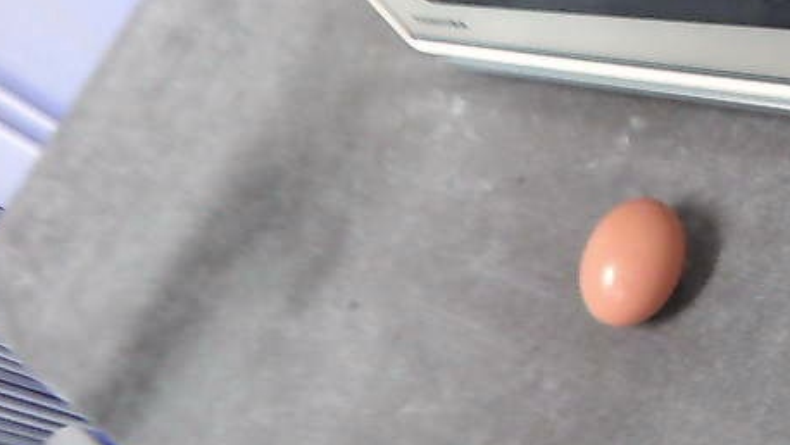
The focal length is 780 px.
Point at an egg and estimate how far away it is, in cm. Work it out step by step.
Position in the image: (633, 257)
Edges: (611, 325), (653, 199)
Size in pixels = √((653 − 611)² + (325 − 199)²) = 133 px
Actual size ≈ 5.9 cm
Depth = focal length × actual size ÷ size in pixels = 780 × 5.9 ÷ 133 = 34.6 cm
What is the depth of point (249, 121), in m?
0.59
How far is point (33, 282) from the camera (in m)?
0.67
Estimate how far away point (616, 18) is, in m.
0.35
